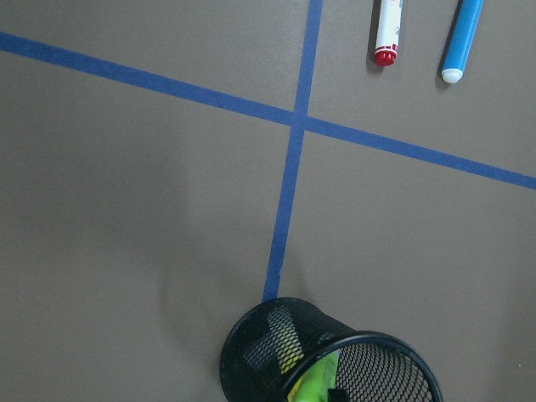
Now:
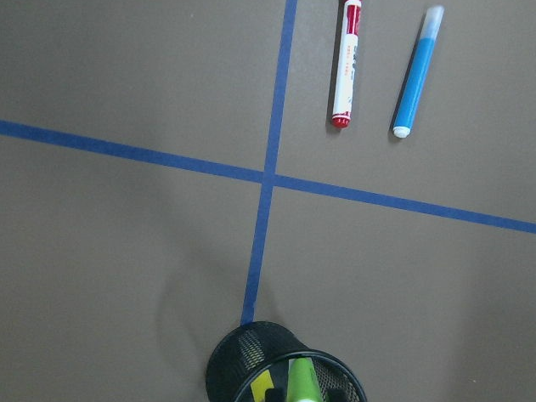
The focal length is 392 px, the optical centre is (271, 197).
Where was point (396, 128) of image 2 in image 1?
[446, 71]
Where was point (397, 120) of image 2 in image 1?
[447, 61]
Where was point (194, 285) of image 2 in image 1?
[208, 246]
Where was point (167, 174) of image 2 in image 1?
[177, 107]
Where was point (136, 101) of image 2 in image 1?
[138, 11]
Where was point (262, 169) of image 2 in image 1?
[292, 109]
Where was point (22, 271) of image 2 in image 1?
out of view
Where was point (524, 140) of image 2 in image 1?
out of view
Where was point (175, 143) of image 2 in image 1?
[187, 68]
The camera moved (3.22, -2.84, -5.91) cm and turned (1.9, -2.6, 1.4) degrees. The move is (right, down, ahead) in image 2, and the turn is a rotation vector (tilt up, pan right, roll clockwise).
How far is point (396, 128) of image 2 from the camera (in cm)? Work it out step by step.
Same point in image 1: (446, 71)
Lens distortion: small
Without the rotation = (446, 71) rotated by (-1.9, 2.6, -1.4) degrees = (463, 78)
Parallax in x = 463 - 396 = 67 px
Pixels from centre = 463 - 271 = 192 px
Depth = (focal length * move right - pixels from centre * move ahead) / parallax = (392 * 3.22 - 192 * (-5.91)) / 67 = (1262.24 - (-1134.72)) / 67 = 2396.96 / 67 = 35.8 cm
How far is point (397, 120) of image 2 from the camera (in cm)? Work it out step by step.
Same point in image 1: (447, 61)
Lens distortion: small
Without the rotation = (447, 61) rotated by (-1.9, 2.6, -1.4) degrees = (463, 68)
Parallax in x = 463 - 397 = 66 px
Pixels from centre = 463 - 271 = 192 px
Depth = (focal length * move right - pixels from centre * move ahead) / parallax = (392 * 3.22 - 192 * (-5.91)) / 66 = (1262.24 - (-1134.72)) / 66 = 2396.96 / 66 = 36.3 cm
